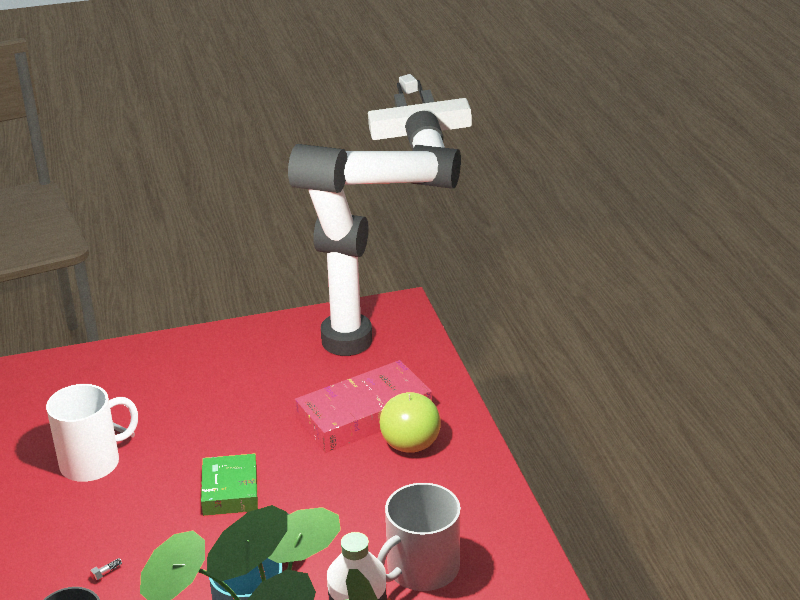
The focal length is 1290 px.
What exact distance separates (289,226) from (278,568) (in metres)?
2.620

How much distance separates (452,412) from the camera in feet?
6.085

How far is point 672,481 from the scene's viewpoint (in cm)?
303.4

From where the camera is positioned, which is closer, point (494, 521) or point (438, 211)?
point (494, 521)

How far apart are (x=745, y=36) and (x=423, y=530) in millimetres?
4132

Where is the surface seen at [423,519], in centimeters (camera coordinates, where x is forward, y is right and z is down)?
(162.0, 2.9, 27.5)

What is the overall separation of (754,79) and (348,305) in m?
3.414

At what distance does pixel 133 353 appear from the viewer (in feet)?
6.535

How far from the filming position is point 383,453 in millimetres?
1782

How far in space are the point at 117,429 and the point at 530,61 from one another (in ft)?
11.764

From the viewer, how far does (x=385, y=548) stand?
1518 millimetres

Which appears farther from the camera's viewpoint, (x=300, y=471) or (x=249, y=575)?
(x=300, y=471)

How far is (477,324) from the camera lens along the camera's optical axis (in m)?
3.591

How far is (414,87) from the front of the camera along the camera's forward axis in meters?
2.129

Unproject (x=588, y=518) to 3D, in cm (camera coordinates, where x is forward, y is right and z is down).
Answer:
(293.5, 42.9, 49.7)

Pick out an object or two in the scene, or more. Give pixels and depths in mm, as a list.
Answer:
- box (354, 404): 1815 mm

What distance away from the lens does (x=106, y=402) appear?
1721 millimetres

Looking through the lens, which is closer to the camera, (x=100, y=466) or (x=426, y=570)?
(x=426, y=570)
